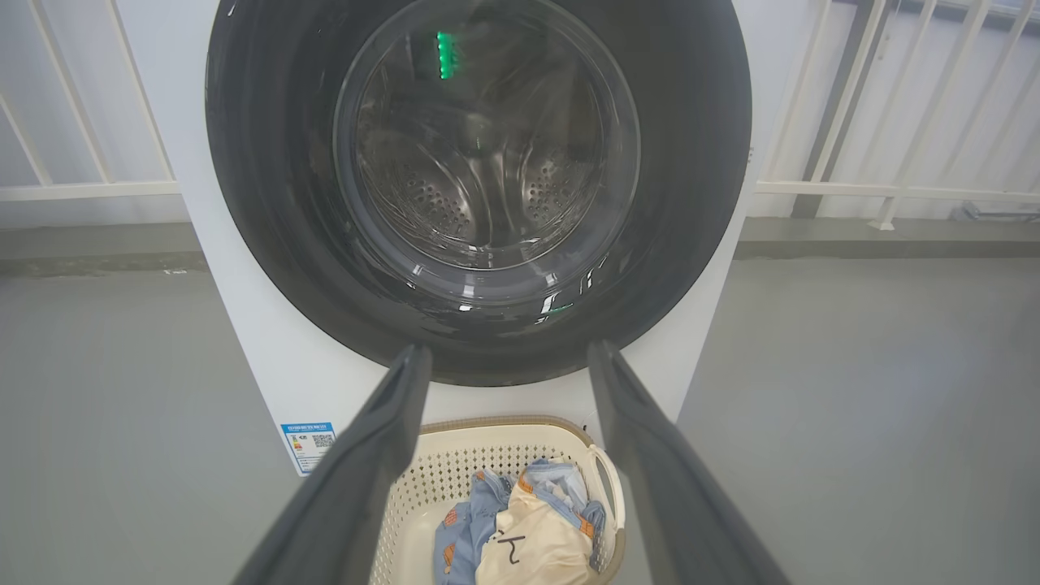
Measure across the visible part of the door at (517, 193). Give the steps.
Physical size ≈ 45.9 cm
Edges: (223, 193), (738, 193)
Size in pixels = 738 - 223 = 515 px
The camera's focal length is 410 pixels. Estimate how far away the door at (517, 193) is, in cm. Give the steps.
Distance from the camera = focal length · physical size / size in pixels = 410 · 45.9 / 515 = 36.5 cm
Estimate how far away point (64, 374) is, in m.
0.741
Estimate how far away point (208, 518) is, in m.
0.524
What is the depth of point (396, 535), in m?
0.498
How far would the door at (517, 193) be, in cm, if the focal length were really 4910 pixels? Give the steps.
Distance from the camera = focal length · physical size / size in pixels = 4910 · 45.9 / 515 = 437.6 cm
